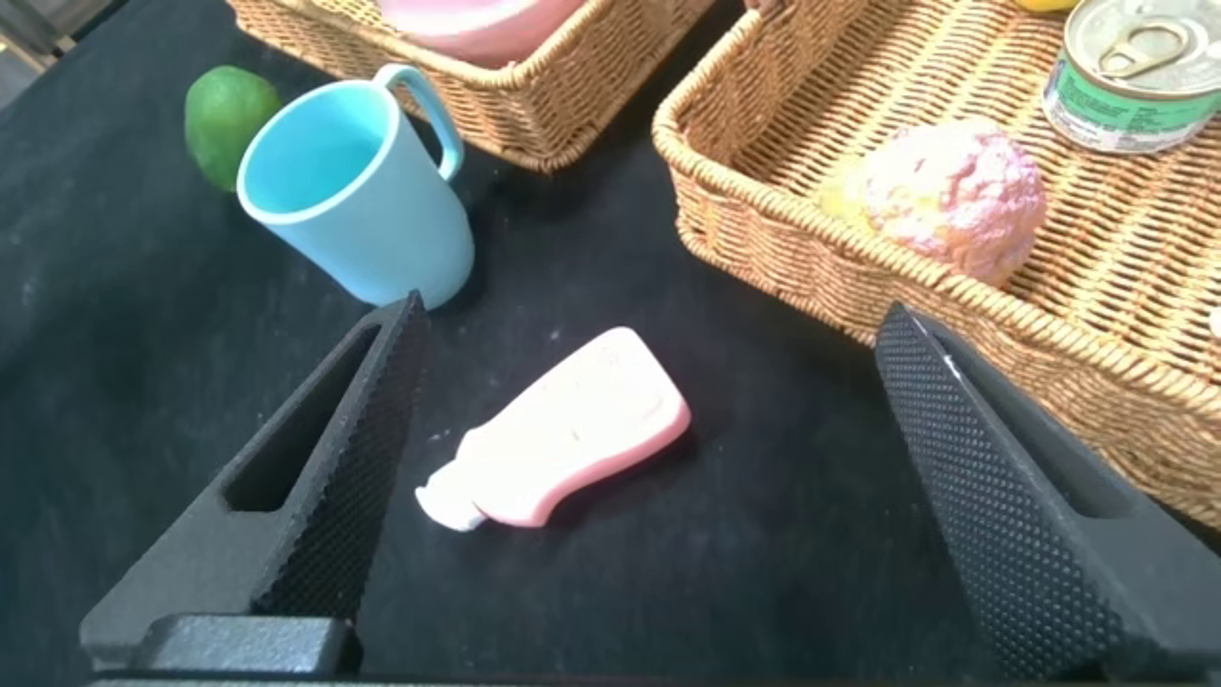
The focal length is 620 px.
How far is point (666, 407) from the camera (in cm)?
24.5
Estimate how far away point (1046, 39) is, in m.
0.299
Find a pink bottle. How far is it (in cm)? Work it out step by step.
Location: (563, 430)
Opposite edges: (437, 521), (663, 370)
Apparent span = sqrt((663 - 437)**2 + (521 - 370)**2) = 272 px
True span ~ 11.2 cm
Distance from the camera = focal length * true span / apparent span = 620 * 11.2 / 272 = 25.5 cm
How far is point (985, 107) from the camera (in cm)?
29.1
